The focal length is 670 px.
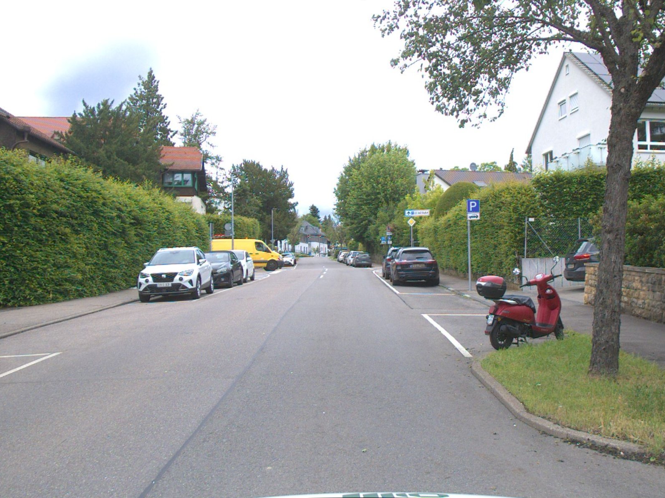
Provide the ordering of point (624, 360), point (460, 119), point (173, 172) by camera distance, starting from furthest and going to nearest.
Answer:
point (173, 172) → point (460, 119) → point (624, 360)

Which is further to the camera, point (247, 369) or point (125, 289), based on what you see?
point (125, 289)

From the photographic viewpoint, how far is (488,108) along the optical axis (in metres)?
9.57

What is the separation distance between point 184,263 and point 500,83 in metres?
13.0

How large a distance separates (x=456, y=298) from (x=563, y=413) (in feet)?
46.5

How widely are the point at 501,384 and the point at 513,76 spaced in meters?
4.59

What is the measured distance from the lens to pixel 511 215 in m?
21.8

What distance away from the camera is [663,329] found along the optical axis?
1102 centimetres

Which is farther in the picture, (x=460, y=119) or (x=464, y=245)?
(x=464, y=245)

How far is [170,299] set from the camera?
67.1 feet

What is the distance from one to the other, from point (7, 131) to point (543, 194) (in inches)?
947

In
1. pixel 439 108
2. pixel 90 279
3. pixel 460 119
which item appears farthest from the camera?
pixel 90 279

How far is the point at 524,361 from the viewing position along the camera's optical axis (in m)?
8.42

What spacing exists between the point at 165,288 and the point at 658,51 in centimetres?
1557

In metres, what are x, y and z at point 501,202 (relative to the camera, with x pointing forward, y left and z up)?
(23.13, -5.90, 1.56)

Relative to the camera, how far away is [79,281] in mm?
20928

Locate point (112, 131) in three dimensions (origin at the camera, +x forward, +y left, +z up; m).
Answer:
(55.22, 17.80, 9.11)

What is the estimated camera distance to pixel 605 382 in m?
6.75

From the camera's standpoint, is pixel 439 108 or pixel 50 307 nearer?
pixel 439 108

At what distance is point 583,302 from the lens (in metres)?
16.1

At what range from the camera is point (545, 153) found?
43966mm

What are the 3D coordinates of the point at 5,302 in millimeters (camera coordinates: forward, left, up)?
(18093, 8614, -1356)

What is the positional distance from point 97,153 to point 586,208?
41126 mm
